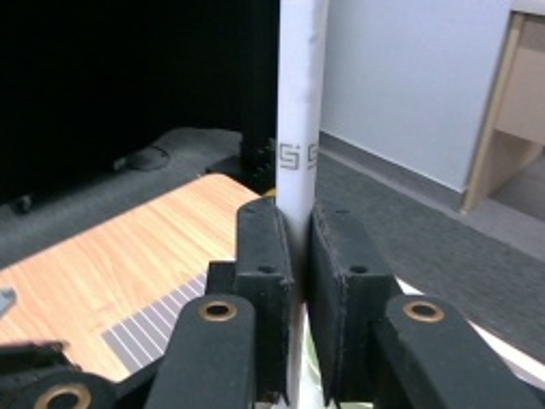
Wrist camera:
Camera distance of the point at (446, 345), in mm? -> Roughly 62mm from the viewpoint.
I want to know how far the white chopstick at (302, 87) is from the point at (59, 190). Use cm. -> Around 185.0cm.
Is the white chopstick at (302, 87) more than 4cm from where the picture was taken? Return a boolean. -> True
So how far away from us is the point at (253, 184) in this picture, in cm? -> Estimated at 182.1cm.
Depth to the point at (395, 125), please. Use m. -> Around 1.739m.
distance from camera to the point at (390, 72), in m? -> 1.658m, roughly.
